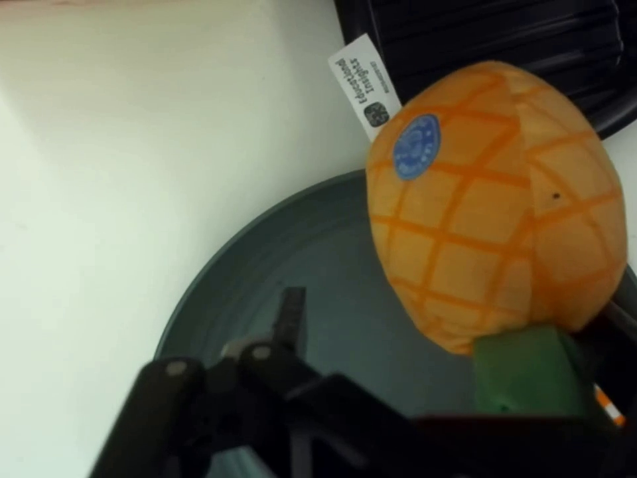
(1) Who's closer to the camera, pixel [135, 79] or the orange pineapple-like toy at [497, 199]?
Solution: the orange pineapple-like toy at [497, 199]
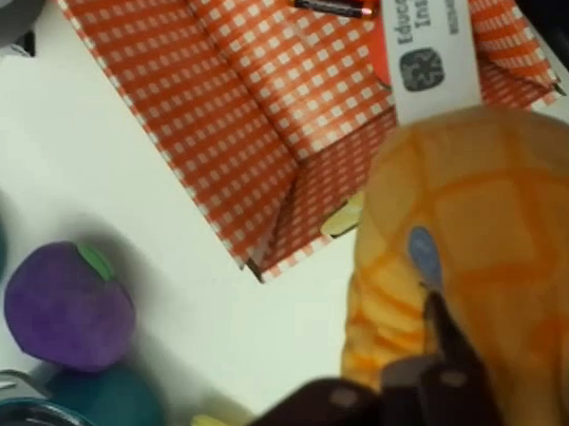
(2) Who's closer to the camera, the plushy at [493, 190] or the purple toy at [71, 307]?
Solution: the plushy
